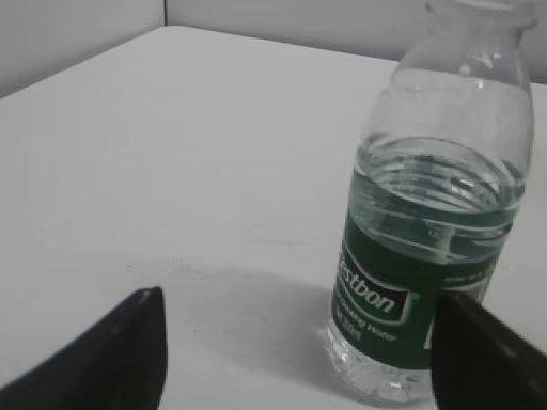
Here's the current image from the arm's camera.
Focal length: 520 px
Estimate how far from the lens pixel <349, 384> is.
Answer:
22.0 cm
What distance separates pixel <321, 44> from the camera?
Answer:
61.8 cm
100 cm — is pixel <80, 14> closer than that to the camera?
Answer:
yes
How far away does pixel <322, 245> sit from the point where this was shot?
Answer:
29.6 cm
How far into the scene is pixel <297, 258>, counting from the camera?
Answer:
28.4 cm
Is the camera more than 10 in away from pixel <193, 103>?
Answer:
yes
